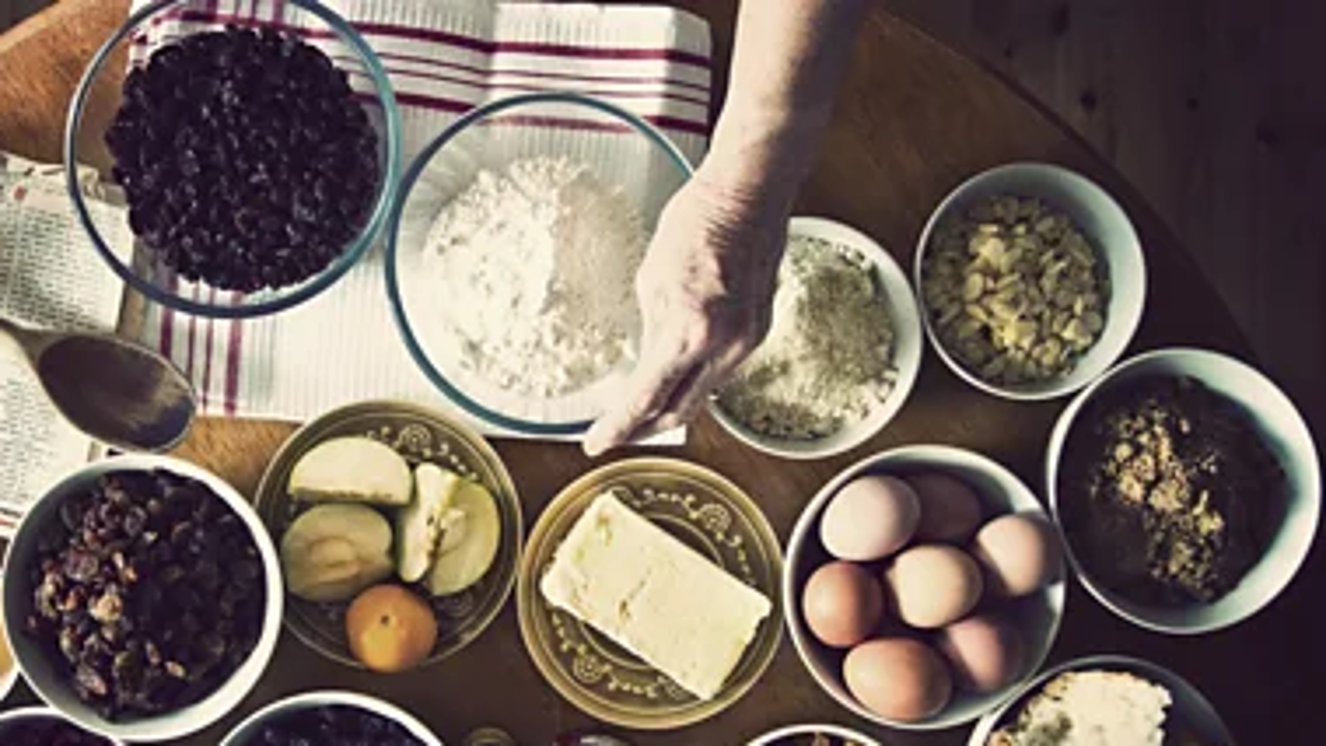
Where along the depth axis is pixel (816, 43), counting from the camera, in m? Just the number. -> 1.21
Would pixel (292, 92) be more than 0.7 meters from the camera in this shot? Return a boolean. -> true
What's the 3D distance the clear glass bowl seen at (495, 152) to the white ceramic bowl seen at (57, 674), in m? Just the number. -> 0.38
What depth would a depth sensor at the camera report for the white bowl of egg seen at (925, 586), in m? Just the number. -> 1.32
